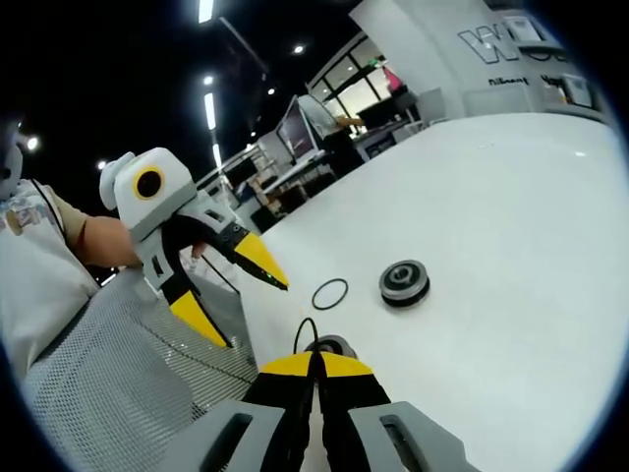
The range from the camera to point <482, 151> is 30.3 centimeters.
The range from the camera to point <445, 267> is 16.2 centimeters.
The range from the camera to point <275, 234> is 53.8 centimeters.
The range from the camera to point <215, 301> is 32.6 centimeters.
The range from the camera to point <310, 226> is 44.3 centimeters.
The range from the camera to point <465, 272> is 14.4 centimeters.
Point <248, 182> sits 349.2 centimeters from the camera.
